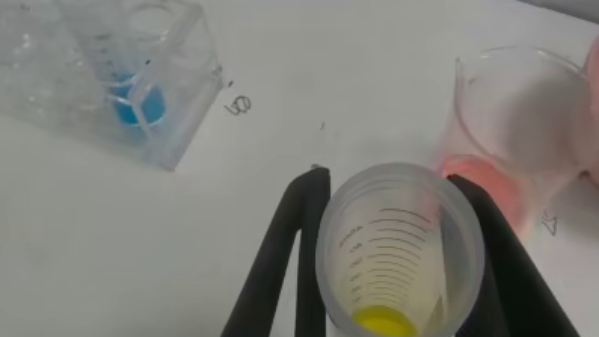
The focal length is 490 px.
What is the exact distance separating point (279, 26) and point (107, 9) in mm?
176

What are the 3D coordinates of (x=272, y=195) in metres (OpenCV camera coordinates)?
(-0.017, 0.019, 0.332)

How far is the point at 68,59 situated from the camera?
38.2 cm

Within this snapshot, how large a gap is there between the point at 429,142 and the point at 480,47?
10.8 cm

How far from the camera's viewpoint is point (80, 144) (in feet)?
1.17

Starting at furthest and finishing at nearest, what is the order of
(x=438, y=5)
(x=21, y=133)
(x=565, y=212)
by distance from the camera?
(x=438, y=5), (x=21, y=133), (x=565, y=212)

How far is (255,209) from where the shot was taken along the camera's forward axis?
32.7 centimetres

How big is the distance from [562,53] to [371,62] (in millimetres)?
159

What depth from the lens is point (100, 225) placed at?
32.4 cm

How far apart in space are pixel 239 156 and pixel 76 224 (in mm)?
113

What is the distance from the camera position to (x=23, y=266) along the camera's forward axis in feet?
1.02

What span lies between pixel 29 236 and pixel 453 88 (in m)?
0.31

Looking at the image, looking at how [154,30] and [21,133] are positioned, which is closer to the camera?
[154,30]

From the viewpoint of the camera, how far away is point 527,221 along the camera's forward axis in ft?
1.03

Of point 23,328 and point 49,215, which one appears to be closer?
point 23,328

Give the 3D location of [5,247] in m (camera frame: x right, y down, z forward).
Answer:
(-0.182, 0.050, 0.318)

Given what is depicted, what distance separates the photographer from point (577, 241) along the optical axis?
308 millimetres

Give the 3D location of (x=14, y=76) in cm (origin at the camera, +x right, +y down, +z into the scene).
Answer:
(-20.7, -6.6, 38.4)

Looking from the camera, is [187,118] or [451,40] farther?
[451,40]

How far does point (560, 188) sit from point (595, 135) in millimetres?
54

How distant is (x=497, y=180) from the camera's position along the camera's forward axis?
32.6 centimetres

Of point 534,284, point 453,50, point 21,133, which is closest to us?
point 534,284

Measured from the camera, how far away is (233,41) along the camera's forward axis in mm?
404
